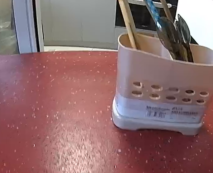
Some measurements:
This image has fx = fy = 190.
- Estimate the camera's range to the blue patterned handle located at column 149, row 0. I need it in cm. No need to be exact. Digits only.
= 25
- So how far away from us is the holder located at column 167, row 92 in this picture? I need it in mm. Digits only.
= 253
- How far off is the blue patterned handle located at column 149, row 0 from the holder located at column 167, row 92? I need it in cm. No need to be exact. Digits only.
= 13
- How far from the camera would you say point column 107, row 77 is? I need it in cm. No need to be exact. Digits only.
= 44
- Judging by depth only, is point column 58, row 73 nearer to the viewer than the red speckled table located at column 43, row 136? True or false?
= False
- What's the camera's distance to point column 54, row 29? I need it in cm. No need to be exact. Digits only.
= 201
